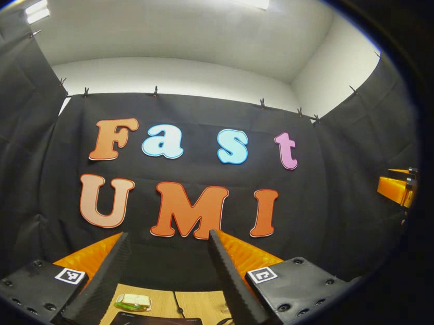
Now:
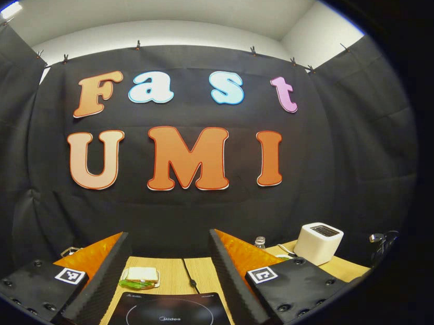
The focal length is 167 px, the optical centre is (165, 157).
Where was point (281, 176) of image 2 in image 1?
[273, 228]
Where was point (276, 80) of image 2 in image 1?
[280, 137]
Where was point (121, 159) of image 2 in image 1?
[129, 206]
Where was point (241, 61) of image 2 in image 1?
[249, 117]
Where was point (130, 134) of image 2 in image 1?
[139, 185]
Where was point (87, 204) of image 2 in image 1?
[92, 238]
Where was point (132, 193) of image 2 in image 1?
[135, 235]
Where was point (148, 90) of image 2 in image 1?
[160, 144]
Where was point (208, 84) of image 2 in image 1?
[216, 142]
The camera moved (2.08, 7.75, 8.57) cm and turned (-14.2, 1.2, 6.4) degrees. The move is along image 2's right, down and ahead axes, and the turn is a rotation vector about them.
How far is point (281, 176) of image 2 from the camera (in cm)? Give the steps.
Same point in image 1: (273, 228)
Lens distortion: too large to triangulate
Estimated depth ≈ 62.7 cm
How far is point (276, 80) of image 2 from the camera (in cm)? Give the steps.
Same point in image 1: (280, 137)
Lens distortion: too large to triangulate
Estimated depth ≈ 70.2 cm
